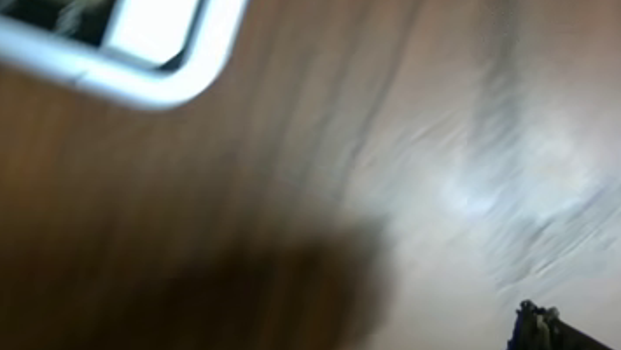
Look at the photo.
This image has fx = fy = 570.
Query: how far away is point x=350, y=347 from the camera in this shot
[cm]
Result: The depth is 12.9 cm.
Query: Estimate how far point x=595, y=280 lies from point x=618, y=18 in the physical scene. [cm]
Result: About 6.1 cm, straight-line.
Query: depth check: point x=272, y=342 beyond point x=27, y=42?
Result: yes
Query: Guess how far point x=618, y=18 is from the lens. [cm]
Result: About 13.8 cm from the camera.
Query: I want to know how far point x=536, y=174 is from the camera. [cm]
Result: Point x=536, y=174 sits about 13.6 cm away.
